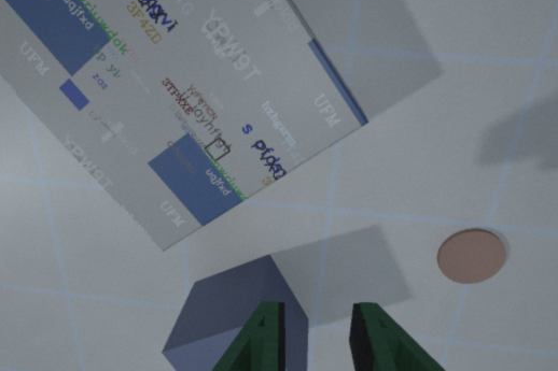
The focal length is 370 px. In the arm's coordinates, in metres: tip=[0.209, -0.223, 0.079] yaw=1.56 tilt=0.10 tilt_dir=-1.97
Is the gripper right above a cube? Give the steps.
Cube: at (228, 312)
Going straight down, the gripper lands at: (317, 210)
Gap right in the picture: about -0.031 m
Gap up in the picture: about -0.027 m
Picture right, in the arm's axes = (cos(yaw), sin(yaw)) = (cos(1.56), sin(1.56)) = (0.011, 1.000)
Picture up, in the arm's axes = (-sin(yaw), cos(yaw)) = (-1.000, 0.011)
Move = gap right * picture right + gap up * picture up = -0.031 * (0.011, 1.000) + (-0.027) * (-1.000, 0.011) = (0.027, -0.031) m
Goal = tip + move = (0.209, -0.223) + (0.027, -0.031) = (0.236, -0.254) m
Length of the move = sqrt(0.027^2 + (-0.031)^2) = 0.041 m
Lined up (within 0.02 m)? 0.041 >= 0.02, so no
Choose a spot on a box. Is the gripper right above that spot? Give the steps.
Box: at (171, 89)
Going straight down, the gripper lands at: (317, 210)
Gap right in the picture: about -0.045 m
Gap up in the picture: about 0.051 m
Picture right, in the arm's axes = (cos(yaw), sin(yaw)) = (cos(1.56), sin(1.56)) = (0.011, 1.000)
Picture up, in the arm's axes = (-sin(yaw), cos(yaw)) = (-1.000, 0.011)
Move = gap right * picture right + gap up * picture up = -0.045 * (0.011, 1.000) + 0.051 * (-1.000, 0.011) = (-0.051, -0.044) m
Goal = tip + move = (0.209, -0.223) + (-0.051, -0.044) = (0.158, -0.267) m
Length of the move = sqrt((-0.051)^2 + (-0.044)^2) = 0.067 m
Lined up (within 0.02 m)? 0.067 >= 0.02, so no
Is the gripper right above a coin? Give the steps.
Coin: at (471, 256)
Going straight down, the gripper lands at: (317, 210)
Gap right in the picture: about 0.060 m
Gap up in the picture: about -0.015 m
Picture right, in the arm's axes = (cos(yaw), sin(yaw)) = (cos(1.56), sin(1.56)) = (0.011, 1.000)
Picture up, in the arm's axes = (-sin(yaw), cos(yaw)) = (-1.000, 0.011)
Move = gap right * picture right + gap up * picture up = 0.060 * (0.011, 1.000) + (-0.015) * (-1.000, 0.011) = (0.016, 0.060) m
Goal = tip + move = (0.209, -0.223) + (0.016, 0.060) = (0.225, -0.163) m
Length of the move = sqrt(0.016^2 + 0.060^2) = 0.062 m
Lined up (within 0.02 m)? 0.062 >= 0.02, so no
